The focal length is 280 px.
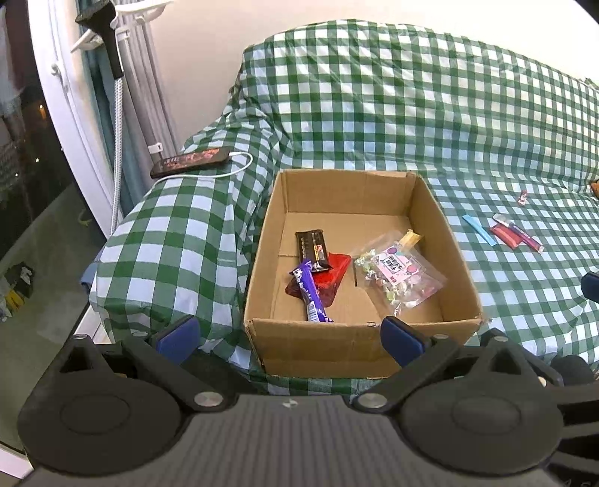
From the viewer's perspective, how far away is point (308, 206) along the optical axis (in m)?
0.580

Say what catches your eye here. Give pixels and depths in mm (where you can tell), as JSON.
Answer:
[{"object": "clear candy bag", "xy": [403, 275]}, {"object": "dark chocolate bar", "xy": [313, 245], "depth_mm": 481}, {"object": "red pack", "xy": [331, 279], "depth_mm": 441}, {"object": "purple bar", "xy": [313, 296], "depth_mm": 393}, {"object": "small candy", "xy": [523, 197], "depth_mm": 611}, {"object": "phone", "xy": [191, 161], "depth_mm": 501}]

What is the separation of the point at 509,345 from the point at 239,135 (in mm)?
678

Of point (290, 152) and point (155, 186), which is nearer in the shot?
point (155, 186)

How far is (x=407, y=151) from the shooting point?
730mm

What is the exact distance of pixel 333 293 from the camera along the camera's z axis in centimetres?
43.1

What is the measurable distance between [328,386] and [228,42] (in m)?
1.042

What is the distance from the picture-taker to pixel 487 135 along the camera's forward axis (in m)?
0.646

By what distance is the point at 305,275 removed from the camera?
0.413 m

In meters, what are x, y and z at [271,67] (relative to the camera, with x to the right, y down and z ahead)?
(-0.058, -0.518, 0.667)

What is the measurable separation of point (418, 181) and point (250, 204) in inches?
13.08

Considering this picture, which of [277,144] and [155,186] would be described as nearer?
[155,186]

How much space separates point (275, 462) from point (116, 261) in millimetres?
361

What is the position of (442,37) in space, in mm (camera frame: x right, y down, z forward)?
(435, -618, 538)

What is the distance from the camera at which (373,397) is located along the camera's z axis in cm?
6.0

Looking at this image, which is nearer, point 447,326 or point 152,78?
point 447,326

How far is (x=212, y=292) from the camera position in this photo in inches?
14.69

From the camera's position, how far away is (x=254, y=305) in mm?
324
